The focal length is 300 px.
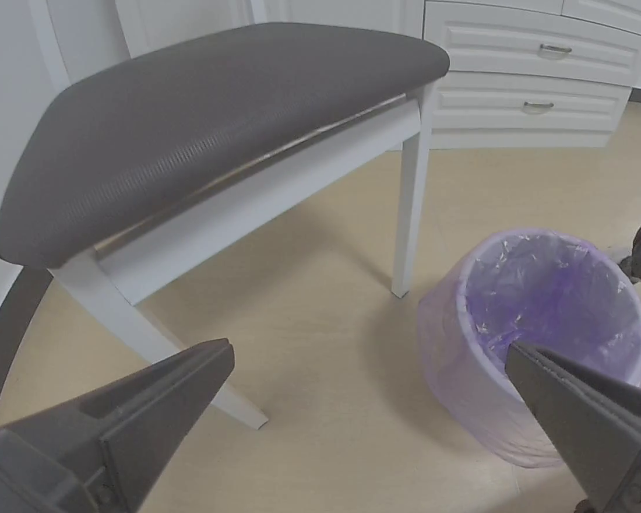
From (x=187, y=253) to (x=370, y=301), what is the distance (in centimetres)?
41.8

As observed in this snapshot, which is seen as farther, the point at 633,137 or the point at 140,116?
the point at 633,137

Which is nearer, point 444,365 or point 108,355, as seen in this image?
point 444,365

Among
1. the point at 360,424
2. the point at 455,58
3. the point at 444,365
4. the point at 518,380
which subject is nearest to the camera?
the point at 518,380

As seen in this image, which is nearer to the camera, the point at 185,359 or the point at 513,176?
the point at 185,359

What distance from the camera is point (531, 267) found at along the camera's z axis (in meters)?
0.33

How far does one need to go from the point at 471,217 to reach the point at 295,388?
0.54 metres

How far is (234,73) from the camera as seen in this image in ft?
0.69

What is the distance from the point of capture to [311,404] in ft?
1.52

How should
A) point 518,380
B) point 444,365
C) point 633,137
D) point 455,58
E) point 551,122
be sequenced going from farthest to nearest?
point 633,137
point 551,122
point 455,58
point 444,365
point 518,380

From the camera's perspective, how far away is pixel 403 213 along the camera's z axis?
408 mm

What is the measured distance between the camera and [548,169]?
2.438 ft

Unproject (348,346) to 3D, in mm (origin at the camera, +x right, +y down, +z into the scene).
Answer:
(45, 155, 516)

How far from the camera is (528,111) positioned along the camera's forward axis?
2.331 feet

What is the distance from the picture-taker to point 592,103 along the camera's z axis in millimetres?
647

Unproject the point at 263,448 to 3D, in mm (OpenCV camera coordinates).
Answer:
(-91, 290, 430)

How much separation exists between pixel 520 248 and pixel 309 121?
30.5 cm

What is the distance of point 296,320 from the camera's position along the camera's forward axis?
559 millimetres

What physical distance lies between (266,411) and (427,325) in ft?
0.97

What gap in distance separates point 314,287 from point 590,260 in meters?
0.46

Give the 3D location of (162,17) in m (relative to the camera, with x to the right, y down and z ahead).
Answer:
(-0.422, -0.564, 0.565)

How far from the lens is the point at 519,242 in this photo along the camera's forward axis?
1.054 ft

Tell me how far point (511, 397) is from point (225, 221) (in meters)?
0.27
